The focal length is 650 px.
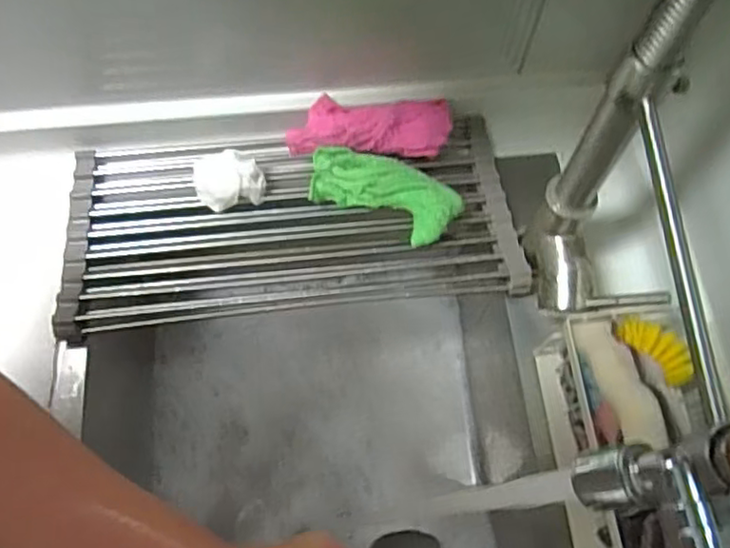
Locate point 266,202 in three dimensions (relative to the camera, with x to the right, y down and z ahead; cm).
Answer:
(-8.6, -6.3, 56.9)

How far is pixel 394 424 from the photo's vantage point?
700mm

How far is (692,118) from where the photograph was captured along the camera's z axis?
0.48 m

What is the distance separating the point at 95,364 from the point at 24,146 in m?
0.24

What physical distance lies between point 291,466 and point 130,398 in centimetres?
18.8

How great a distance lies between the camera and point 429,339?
0.72 metres

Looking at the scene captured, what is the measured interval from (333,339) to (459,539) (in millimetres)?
235

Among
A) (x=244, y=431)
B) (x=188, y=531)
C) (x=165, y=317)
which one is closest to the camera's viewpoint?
(x=188, y=531)

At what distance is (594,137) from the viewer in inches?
15.97

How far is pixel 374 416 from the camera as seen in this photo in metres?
0.70

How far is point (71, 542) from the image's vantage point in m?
0.36

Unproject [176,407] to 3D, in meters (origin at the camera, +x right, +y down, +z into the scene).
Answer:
(-0.201, 0.142, 0.693)

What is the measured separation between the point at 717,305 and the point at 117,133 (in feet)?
1.80

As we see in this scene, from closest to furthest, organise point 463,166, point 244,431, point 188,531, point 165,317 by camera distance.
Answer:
point 188,531, point 165,317, point 463,166, point 244,431

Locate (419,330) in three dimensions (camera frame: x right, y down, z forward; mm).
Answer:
(60, 62, 717)

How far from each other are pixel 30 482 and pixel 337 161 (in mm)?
324

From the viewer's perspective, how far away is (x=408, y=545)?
1.503 ft

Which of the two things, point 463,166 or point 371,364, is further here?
point 371,364

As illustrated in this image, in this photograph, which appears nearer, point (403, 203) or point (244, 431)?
point (403, 203)

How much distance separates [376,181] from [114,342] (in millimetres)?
353

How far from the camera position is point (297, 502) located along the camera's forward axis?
2.190ft

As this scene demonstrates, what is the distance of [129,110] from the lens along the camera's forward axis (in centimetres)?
56.0

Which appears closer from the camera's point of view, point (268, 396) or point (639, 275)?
point (639, 275)
